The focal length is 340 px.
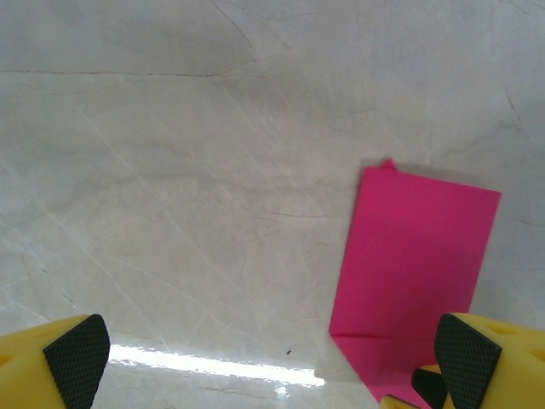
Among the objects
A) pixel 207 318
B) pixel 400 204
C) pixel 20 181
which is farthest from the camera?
pixel 400 204

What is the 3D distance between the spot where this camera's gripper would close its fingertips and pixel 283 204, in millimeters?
86

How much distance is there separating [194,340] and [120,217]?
0.233 ft

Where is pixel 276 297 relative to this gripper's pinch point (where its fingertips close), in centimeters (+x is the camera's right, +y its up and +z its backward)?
(0.4, -1.3, -8.3)

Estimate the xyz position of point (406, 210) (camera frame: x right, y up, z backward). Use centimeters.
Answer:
(7.9, -0.3, -19.0)

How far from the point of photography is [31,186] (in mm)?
139

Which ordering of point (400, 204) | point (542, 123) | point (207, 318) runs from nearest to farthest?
point (207, 318), point (400, 204), point (542, 123)

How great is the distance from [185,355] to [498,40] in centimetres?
24.7

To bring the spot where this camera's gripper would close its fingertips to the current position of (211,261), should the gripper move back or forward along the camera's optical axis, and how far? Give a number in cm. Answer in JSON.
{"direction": "forward", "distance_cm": 7.1}

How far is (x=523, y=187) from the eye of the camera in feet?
0.697

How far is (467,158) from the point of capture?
7.77 inches

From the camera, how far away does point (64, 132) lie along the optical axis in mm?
140

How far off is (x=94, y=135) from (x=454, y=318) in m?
0.148

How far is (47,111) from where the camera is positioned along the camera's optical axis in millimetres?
137

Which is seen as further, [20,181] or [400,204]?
[400,204]

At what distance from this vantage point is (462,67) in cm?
18.8

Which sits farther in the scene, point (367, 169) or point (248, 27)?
point (367, 169)

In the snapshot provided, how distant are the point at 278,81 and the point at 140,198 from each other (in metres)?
0.085

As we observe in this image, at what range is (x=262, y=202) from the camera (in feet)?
0.548

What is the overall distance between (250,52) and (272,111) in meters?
0.029

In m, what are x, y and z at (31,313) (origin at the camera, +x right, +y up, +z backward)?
(-0.104, -0.047, -0.145)

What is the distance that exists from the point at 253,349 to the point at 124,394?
6.6cm

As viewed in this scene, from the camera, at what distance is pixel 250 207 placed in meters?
0.166

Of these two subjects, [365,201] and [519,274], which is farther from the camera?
[519,274]

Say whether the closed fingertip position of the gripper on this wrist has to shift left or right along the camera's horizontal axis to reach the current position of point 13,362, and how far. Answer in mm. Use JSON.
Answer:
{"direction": "left", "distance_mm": 53}

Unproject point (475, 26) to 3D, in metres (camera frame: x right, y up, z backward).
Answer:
(0.118, 0.101, -0.187)

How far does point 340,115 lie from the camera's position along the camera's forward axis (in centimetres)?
17.2
